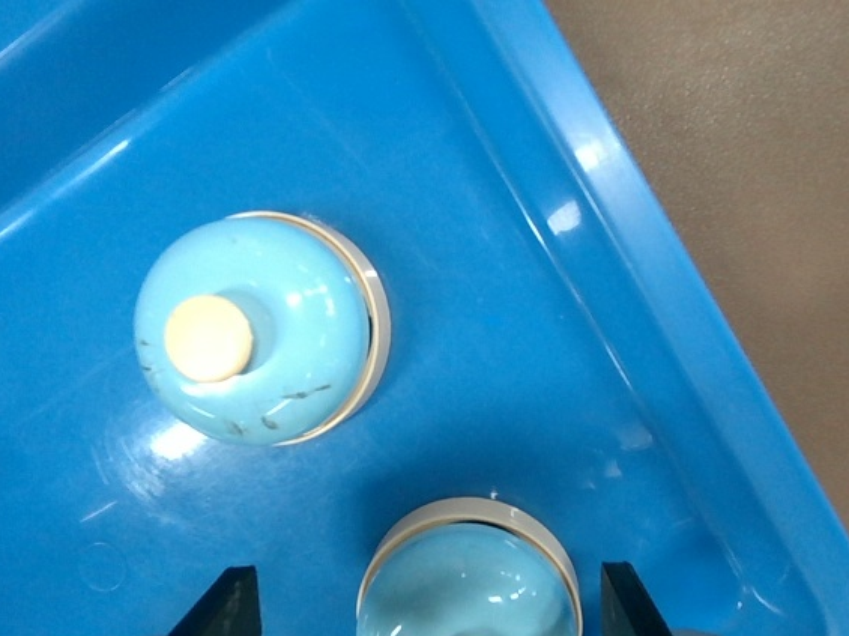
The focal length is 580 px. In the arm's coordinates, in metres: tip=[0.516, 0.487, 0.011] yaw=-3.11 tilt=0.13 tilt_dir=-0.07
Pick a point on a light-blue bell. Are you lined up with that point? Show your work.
Light-blue bell: at (472, 617)
Going straight down, the gripper lands at: (429, 574)
Offset right in the image ≈ 0.014 m
Offset up in the image ≈ -0.001 m
Image right, in the arm's axes = (cos(yaw), sin(yaw)) = (cos(-3.11), sin(-3.11)) = (-1.000, -0.032)
Image up, in the arm's axes = (-sin(yaw), cos(yaw)) = (0.032, -1.000)
Move = offset right * image right + offset up * image up = 0.014 * (-1.000, -0.032) + (-0.001) * (0.032, -1.000) = (-0.014, 0.001) m
Target = tip + move = (0.516, 0.487) + (-0.014, 0.001) = (0.502, 0.488) m
Length of the move = sqrt((-0.014)^2 + 0.001^2) = 0.014 m
Lined up (within 0.02 m)? 0.014 < 0.02, so yes
